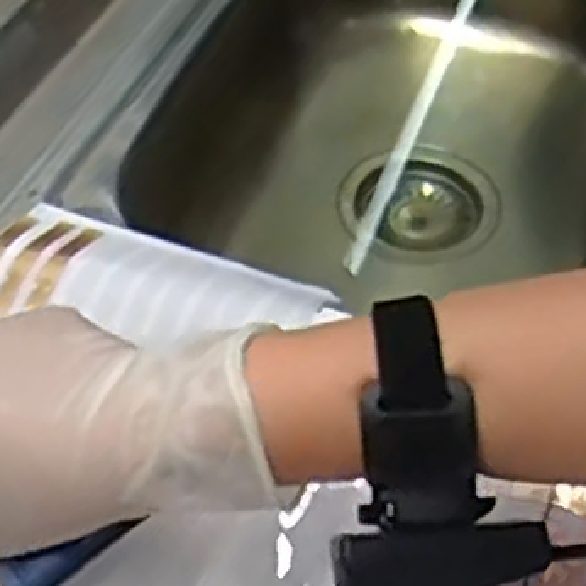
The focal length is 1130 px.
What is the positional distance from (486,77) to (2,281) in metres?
0.371

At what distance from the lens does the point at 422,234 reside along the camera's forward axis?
0.733 m

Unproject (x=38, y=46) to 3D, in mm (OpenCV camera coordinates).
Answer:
(-155, -150, 689)

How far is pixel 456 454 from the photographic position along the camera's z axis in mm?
357

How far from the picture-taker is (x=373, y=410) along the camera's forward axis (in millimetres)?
356

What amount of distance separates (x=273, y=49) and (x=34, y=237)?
15.04 inches

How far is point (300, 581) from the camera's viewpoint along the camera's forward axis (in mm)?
445

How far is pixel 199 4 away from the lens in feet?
2.351

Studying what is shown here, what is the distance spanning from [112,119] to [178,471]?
0.324 meters

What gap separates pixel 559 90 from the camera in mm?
733

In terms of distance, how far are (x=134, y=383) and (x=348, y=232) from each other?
0.366 m

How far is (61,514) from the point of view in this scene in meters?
0.376

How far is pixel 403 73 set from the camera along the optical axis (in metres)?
0.779

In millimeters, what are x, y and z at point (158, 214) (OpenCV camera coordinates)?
(-91, -55, 778)

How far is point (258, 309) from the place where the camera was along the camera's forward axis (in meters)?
0.509

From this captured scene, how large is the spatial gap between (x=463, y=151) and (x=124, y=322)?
0.331 meters

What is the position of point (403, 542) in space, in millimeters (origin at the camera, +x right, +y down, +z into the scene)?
(36, 80, 376)
